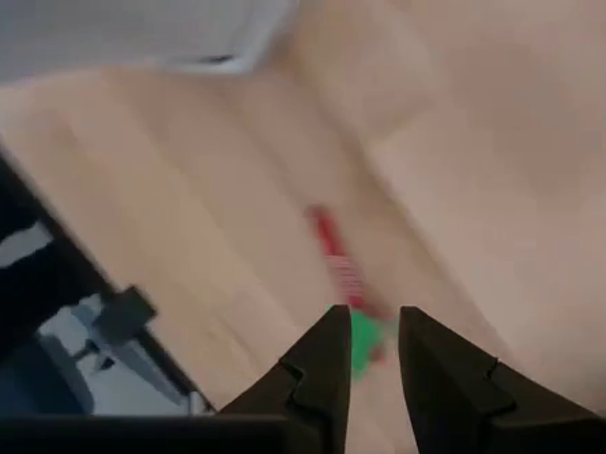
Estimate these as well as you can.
Going by the hand-eye camera, the hand must shift toward the green eraser seen at (368,344) down.
Taken left-right from the claw, the red crayon seen at (339,265) is located 9 mm left.
